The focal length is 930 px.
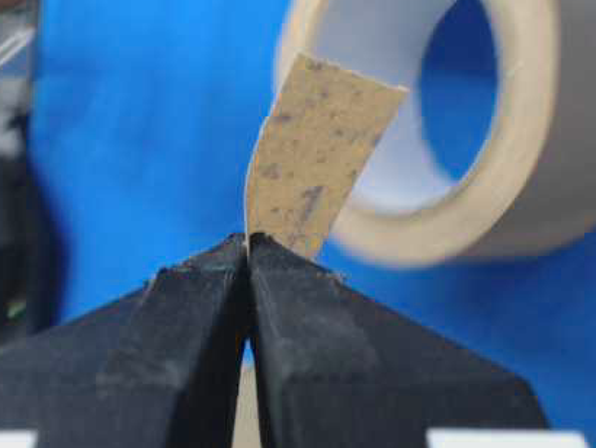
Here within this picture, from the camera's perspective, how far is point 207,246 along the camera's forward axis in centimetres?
39.6

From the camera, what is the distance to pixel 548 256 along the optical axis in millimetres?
271

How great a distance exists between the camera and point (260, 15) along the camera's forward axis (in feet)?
1.192

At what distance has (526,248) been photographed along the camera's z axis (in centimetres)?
25.9

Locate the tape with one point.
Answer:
[317, 157]

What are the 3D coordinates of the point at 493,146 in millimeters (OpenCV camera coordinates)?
(46, -18, 222)

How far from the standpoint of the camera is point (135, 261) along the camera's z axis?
1.452 feet

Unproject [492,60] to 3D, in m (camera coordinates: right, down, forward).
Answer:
(0.059, -0.050, 0.285)

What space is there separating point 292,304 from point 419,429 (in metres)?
0.034

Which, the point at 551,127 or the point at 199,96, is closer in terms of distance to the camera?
the point at 551,127

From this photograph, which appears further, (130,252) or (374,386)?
(130,252)

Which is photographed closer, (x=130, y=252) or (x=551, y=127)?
(x=551, y=127)

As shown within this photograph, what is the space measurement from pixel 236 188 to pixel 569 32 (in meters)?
0.191

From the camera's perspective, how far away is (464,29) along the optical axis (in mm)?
294

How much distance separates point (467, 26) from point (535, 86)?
0.282ft

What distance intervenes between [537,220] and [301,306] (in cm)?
14.7

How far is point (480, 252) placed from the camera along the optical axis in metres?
0.243

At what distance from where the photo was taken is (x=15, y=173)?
1.687 feet
